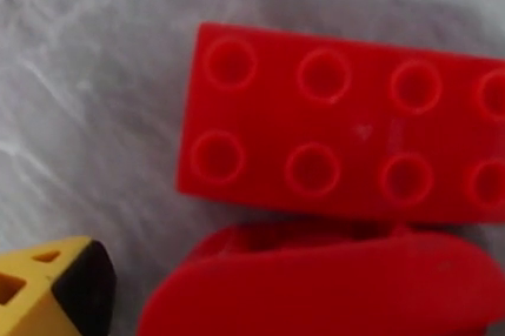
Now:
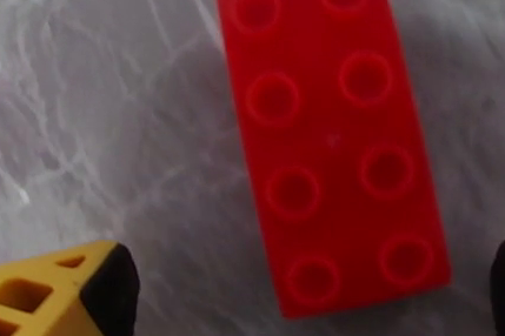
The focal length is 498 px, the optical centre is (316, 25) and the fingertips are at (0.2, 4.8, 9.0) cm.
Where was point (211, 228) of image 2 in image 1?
[139, 26]
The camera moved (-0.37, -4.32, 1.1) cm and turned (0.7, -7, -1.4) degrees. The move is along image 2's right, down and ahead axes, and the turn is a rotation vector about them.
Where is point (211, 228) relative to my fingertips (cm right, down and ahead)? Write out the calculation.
Match in image 1: (139, 26)
Lens distortion: too large to triangulate
Depth by eye ≈ 10.0 cm
Right of the camera ≈ -2.3 cm
Down from the camera ≈ 4.5 cm
Offset = (right, down, depth) − fingertips = (-2.3, 4.5, 10.0) − (0.2, 4.8, 9.0) = (-2.5, -0.3, 1.0) cm
Between the fingers? maybe
